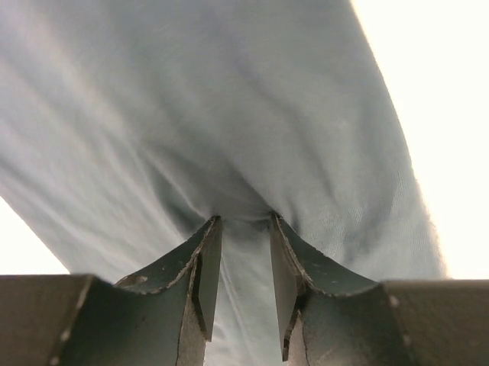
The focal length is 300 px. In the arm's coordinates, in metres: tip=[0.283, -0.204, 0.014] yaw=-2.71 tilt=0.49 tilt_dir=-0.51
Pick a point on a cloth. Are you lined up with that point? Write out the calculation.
Cloth: at (155, 116)
Going straight down, the gripper lands at: (248, 216)
Offset right in the picture ≈ -0.043 m
Offset up in the picture ≈ 0.051 m
Picture right, in the arm's axes = (cos(yaw), sin(yaw)) = (cos(-2.71), sin(-2.71)) = (-0.908, -0.418)
Picture up, in the arm's axes = (-sin(yaw), cos(yaw)) = (0.418, -0.908)
Move = offset right · picture right + offset up · picture up = -0.043 · (-0.908, -0.418) + 0.051 · (0.418, -0.908) = (0.060, -0.028) m
New position = tip + move = (0.283, -0.204) + (0.060, -0.028) = (0.343, -0.232) m
Distance to move = √(0.060² + (-0.028)²) = 0.066 m
Lined up (within 0.02 m)? 0.066 ≥ 0.02, so no
